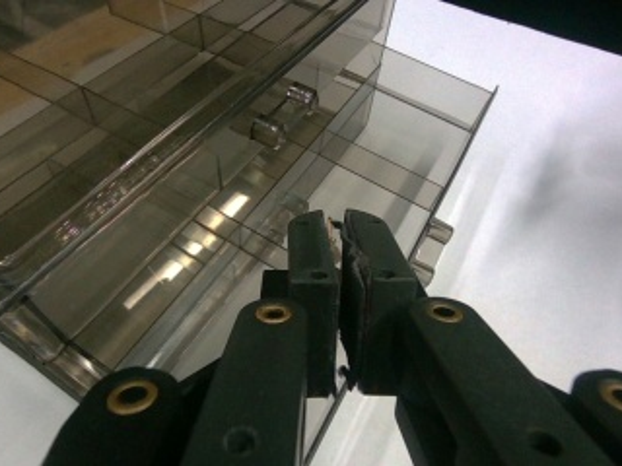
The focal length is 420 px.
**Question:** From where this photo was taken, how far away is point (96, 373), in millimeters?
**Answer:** 122 millimeters from the camera.

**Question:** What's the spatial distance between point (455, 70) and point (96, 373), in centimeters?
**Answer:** Straight line: 33.9 centimeters.

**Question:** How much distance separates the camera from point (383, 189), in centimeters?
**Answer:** Roughly 26.2 centimeters from the viewpoint.

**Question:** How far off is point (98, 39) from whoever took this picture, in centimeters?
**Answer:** 21.5 centimeters.

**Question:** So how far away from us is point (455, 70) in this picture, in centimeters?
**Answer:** About 34.8 centimeters from the camera.

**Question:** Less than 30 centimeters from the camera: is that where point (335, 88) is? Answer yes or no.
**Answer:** Yes

